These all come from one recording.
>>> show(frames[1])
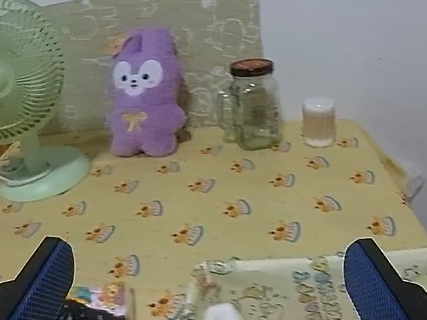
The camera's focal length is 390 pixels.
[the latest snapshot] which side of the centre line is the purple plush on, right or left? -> left
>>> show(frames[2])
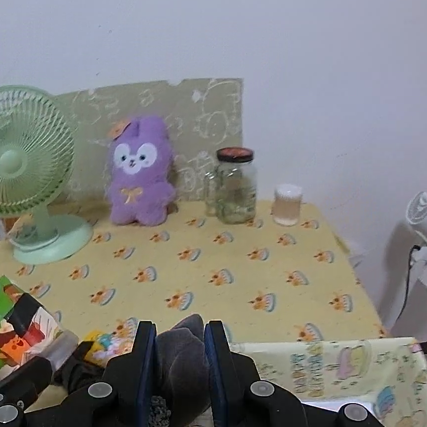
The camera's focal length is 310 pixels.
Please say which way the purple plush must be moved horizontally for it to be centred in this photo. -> right
